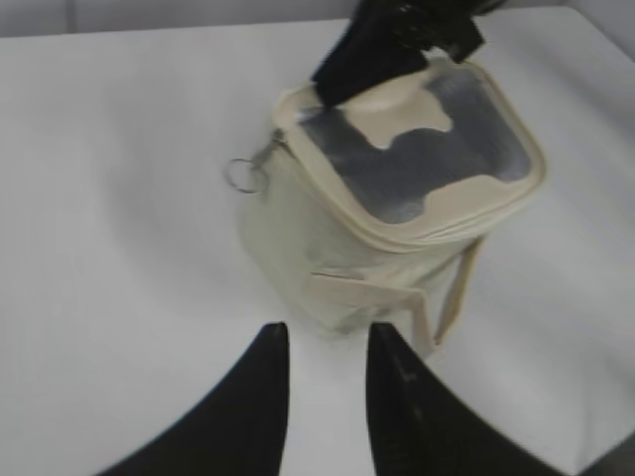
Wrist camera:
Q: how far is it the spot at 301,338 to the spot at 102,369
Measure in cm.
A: 13
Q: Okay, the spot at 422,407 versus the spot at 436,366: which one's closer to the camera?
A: spot at 422,407
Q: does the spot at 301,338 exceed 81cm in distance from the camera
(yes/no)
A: No.
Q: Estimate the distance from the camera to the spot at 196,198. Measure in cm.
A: 40
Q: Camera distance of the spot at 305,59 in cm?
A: 52
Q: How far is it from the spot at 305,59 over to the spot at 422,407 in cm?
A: 49
